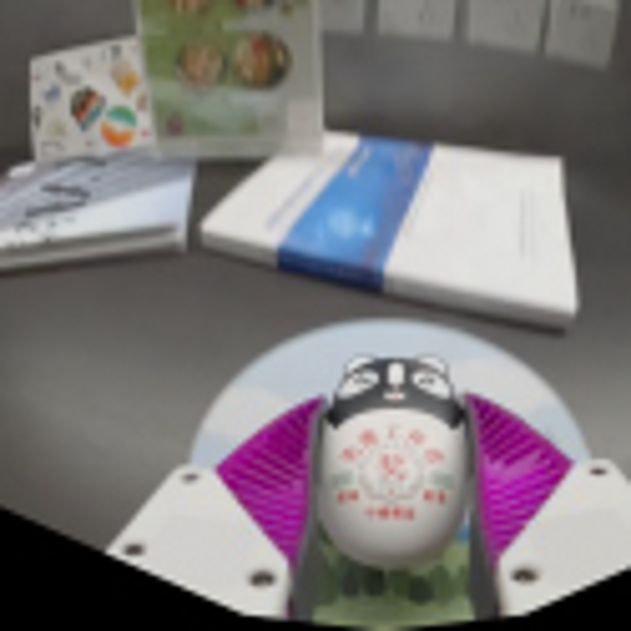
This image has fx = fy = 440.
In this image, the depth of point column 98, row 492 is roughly 21 cm.
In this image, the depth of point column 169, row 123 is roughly 46 cm.
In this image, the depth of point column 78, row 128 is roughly 50 cm.
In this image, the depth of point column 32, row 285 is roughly 34 cm.
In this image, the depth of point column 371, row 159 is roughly 44 cm.
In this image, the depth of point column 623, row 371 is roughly 25 cm.
